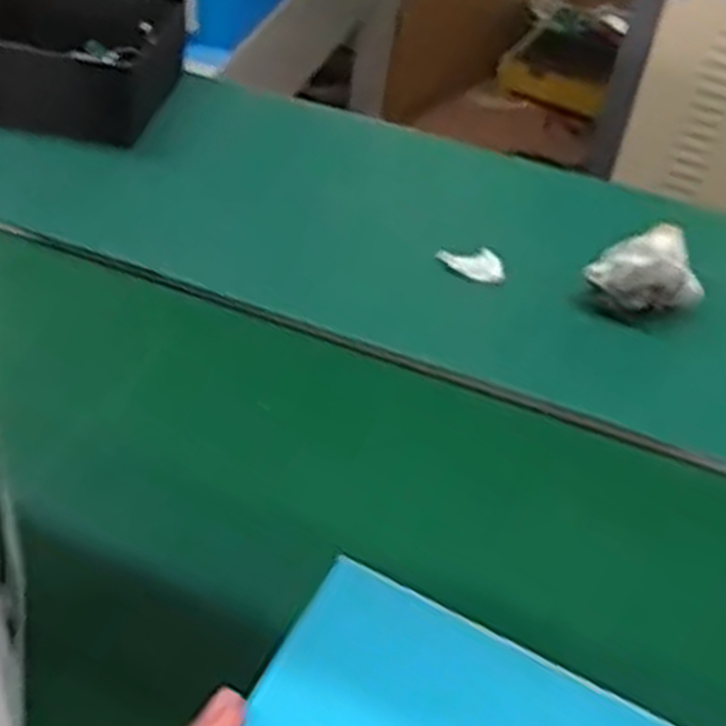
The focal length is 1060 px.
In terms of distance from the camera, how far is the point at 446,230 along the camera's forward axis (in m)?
0.941

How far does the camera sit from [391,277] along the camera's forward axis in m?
0.902

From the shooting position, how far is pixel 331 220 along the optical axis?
0.950 metres

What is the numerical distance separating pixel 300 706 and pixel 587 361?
571mm

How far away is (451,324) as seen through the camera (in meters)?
0.869

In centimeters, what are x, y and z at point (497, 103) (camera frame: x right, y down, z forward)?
(35.7, -70.7, 287.9)

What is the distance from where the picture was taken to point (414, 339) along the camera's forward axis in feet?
2.817

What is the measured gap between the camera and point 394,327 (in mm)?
866

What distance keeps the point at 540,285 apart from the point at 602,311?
2.11 inches

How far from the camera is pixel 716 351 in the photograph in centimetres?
86.6

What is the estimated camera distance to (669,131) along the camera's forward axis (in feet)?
6.097

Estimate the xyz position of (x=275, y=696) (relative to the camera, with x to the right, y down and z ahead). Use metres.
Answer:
(-0.027, 0.099, 0.329)

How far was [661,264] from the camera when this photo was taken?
86.0 centimetres

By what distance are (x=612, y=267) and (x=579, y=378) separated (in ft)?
0.322

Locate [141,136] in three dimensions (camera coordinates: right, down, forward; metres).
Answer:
(-0.221, -0.226, 1.028)
